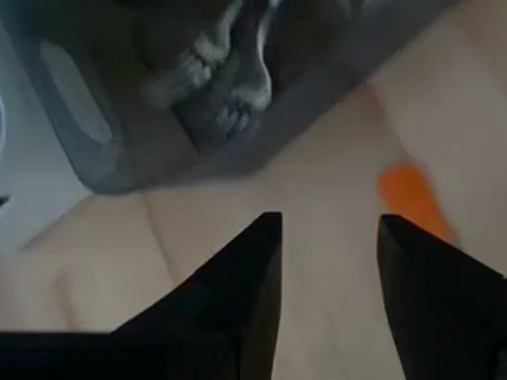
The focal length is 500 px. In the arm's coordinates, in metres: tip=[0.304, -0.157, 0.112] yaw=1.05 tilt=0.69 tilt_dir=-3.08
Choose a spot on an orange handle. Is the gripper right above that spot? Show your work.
Orange handle: at (416, 202)
Where the gripper would land: (429, 251)
Gap right in the image ~ -0.004 m
Gap up in the image ~ 0.021 m
Image right, in the arm's axes = (cos(yaw), sin(yaw)) = (cos(1.05), sin(1.05)) = (0.498, 0.867)
Image up, in the arm's axes = (-sin(yaw), cos(yaw)) = (-0.867, 0.498)
Move = gap right * image right + gap up * image up = -0.004 * (0.498, 0.867) + 0.021 * (-0.867, 0.498) = (-0.020, 0.007) m
Target = tip + move = (0.304, -0.157) + (-0.020, 0.007) = (0.284, -0.150) m
Length of the move = sqrt((-0.020)**2 + 0.007**2) = 0.021 m
Lined up (within 0.02 m)? 0.021 >= 0.02, so no
